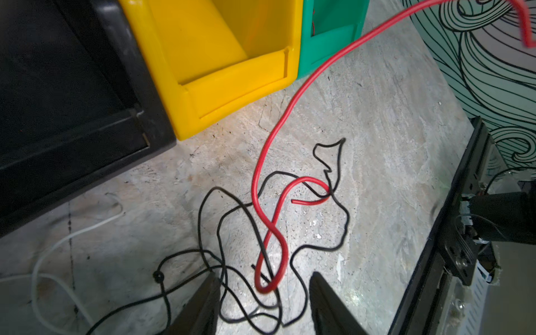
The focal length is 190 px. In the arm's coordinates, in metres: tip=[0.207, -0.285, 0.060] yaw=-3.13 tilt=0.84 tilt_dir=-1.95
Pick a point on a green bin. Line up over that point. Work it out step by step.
Green bin: at (337, 19)
Where the gripper would land: (233, 265)
Gap right in the picture ~ 0.106 m
Gap up in the picture ~ 0.249 m
Picture right, in the arm's axes = (cos(yaw), sin(yaw)) = (cos(-3.13), sin(-3.13)) = (-1.000, -0.012)
Picture up, in the arm's axes = (-sin(yaw), cos(yaw)) = (0.012, -1.000)
Move = gap right * picture right + gap up * picture up = 0.106 * (-1.000, -0.012) + 0.249 * (0.012, -1.000) = (-0.103, -0.250) m
Goal = tip + move = (0.207, -0.285) + (-0.103, -0.250) = (0.104, -0.535) m
Length of the move = sqrt((-0.103)**2 + (-0.250)**2) = 0.270 m
Lined up to begin with (within 0.02 m)? 0.270 >= 0.02, so no
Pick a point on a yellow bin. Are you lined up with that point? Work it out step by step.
Yellow bin: at (220, 49)
Where the gripper would land: (233, 265)
Gap right in the picture ~ -0.022 m
Gap up in the picture ~ 0.178 m
Picture right, in the arm's axes = (cos(yaw), sin(yaw)) = (cos(-3.13), sin(-3.13)) = (-1.000, -0.012)
Picture up, in the arm's axes = (-sin(yaw), cos(yaw)) = (0.012, -1.000)
Move = gap right * picture right + gap up * picture up = -0.022 * (-1.000, -0.012) + 0.178 * (0.012, -1.000) = (0.024, -0.178) m
Goal = tip + move = (0.207, -0.285) + (0.024, -0.178) = (0.231, -0.463) m
Length of the move = sqrt(0.024**2 + (-0.178)**2) = 0.180 m
Lined up (within 0.02 m)? 0.180 >= 0.02, so no
